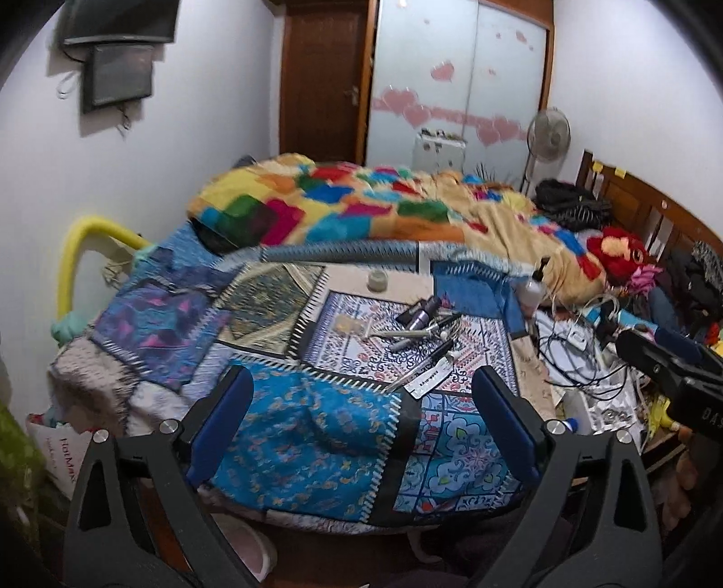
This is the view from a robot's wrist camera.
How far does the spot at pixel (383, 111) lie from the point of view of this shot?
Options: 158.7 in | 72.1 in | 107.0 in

72.1 in

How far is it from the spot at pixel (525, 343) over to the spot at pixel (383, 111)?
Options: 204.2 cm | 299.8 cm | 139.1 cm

204.2 cm

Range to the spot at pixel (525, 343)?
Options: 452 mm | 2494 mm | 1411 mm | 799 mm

452 mm

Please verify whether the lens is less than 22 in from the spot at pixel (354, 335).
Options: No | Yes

Yes

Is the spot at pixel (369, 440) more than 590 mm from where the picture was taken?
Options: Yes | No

No

